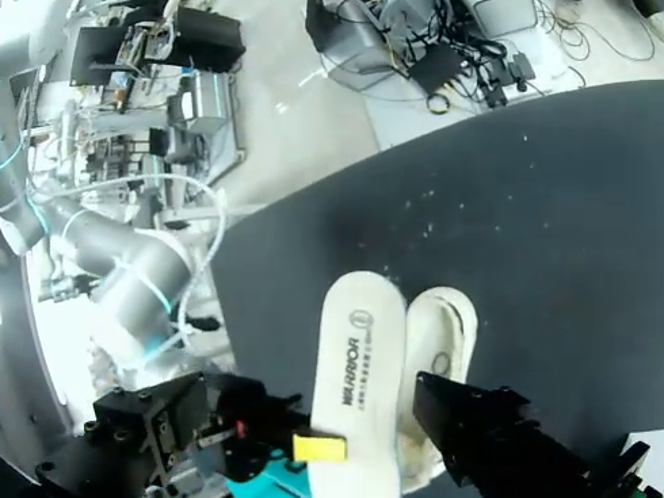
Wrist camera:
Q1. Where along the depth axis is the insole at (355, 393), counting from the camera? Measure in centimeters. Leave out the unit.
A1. 18.0

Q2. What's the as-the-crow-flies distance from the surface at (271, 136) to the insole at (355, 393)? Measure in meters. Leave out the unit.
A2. 1.621

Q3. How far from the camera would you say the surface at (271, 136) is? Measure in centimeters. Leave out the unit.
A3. 156.2

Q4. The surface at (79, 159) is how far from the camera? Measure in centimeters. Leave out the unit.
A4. 254.3

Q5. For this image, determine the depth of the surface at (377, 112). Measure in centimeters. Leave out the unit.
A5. 102.6

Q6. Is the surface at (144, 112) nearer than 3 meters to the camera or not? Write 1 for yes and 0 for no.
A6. 1

